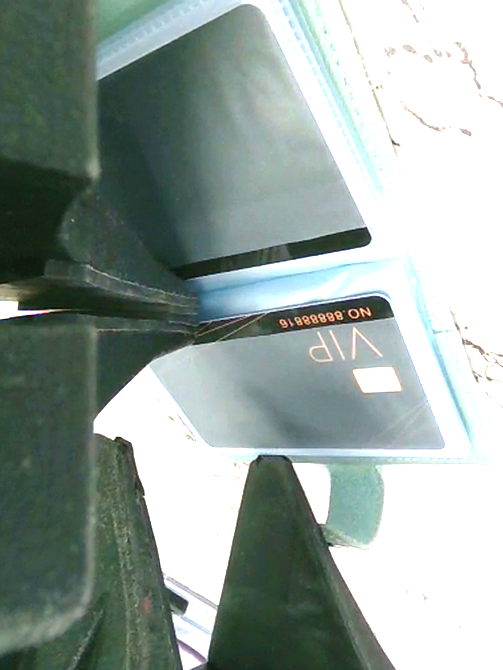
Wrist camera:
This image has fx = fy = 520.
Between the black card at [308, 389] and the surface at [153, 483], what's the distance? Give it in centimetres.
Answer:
15.4
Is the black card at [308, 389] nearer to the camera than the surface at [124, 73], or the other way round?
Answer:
surface at [124, 73]
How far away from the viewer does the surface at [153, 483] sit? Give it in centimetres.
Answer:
27.2
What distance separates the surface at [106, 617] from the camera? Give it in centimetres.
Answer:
10.6
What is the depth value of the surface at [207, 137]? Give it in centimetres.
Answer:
10.6
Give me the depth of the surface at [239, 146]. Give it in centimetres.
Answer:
10.5
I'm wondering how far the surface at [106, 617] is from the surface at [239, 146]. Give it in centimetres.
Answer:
10.0
